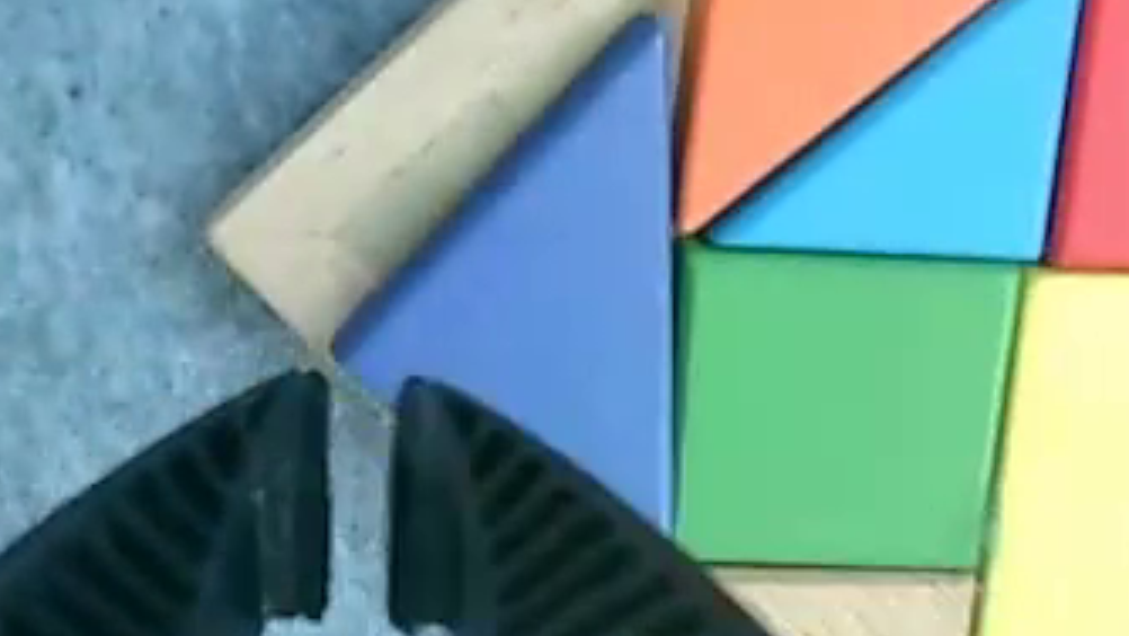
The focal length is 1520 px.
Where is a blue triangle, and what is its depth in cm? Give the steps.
Position in the image: (535, 302)
Edges: (397, 274), (670, 274)
Apparent span = 670 − 397 = 273 px
Physical span ≈ 2.7 cm
Distance = focal length × physical span / apparent span = 1520 × 2.7 / 273 = 15.0 cm
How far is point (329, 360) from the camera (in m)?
0.161
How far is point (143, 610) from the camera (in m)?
0.098
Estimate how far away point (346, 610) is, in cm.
17.2
